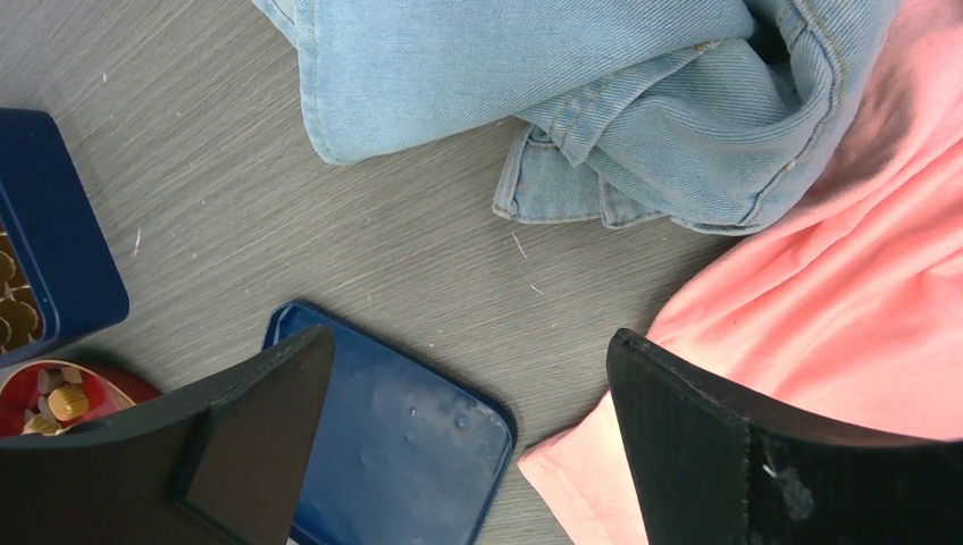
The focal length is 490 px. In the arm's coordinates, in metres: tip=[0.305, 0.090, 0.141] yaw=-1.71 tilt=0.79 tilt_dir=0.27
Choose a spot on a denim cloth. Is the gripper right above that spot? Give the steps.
Denim cloth: pixel (684, 97)
Where the gripper would land: (559, 274)
Error right in the image ≈ 0.058 m
Error up in the image ≈ 0.076 m
Image right, in the arm's axes = (cos(yaw), sin(yaw)) = (cos(-1.71), sin(-1.71)) = (-0.139, -0.990)
Image up, in the arm's axes = (-sin(yaw), cos(yaw)) = (0.990, -0.139)
Move = error right · image right + error up · image up = 0.058 · (-0.139, -0.990) + 0.076 · (0.990, -0.139) = (0.067, -0.068) m
Target = tip + move = (0.305, 0.090) + (0.067, -0.068) = (0.372, 0.022) m
Length of the move = √(0.067² + (-0.068)²) = 0.095 m
Lined up (within 0.02 m)? 0.095 ≥ 0.02, so no
